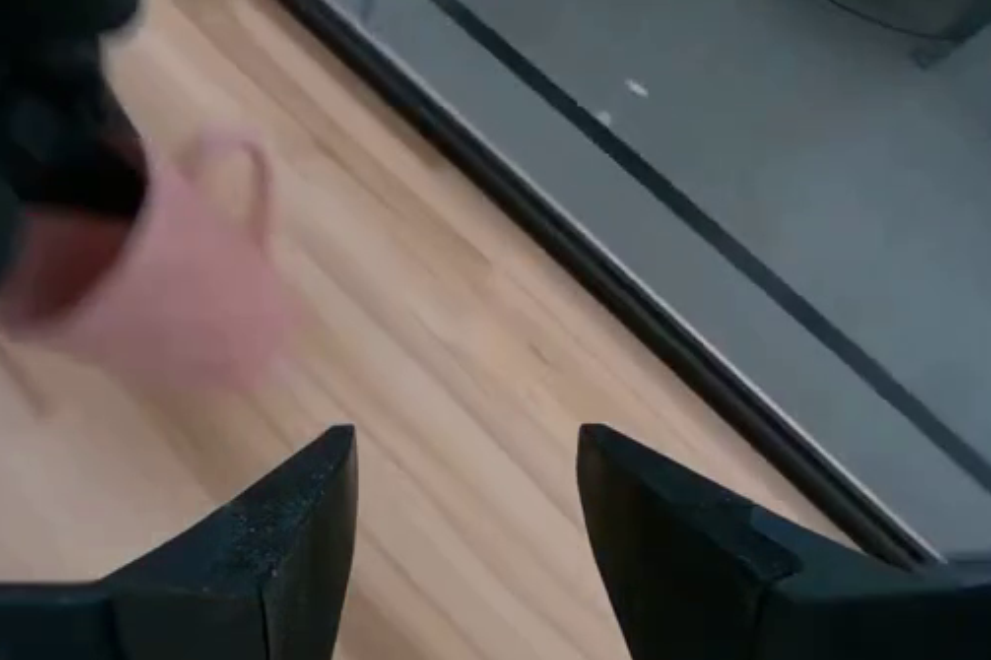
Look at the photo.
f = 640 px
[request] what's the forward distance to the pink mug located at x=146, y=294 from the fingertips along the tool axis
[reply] 122 millimeters
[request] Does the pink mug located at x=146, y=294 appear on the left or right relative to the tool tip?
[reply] left
